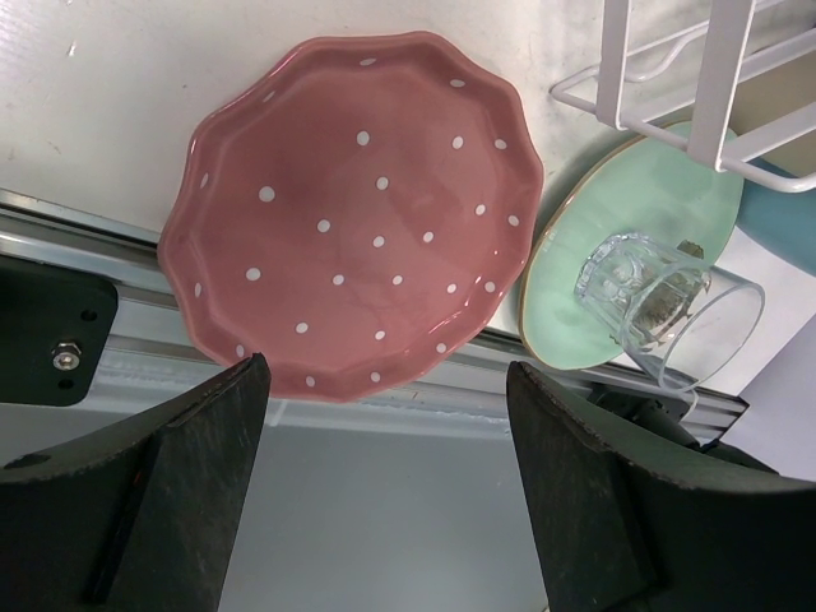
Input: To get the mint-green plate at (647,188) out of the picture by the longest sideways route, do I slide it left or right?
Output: left
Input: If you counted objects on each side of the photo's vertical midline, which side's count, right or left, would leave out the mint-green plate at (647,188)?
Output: left
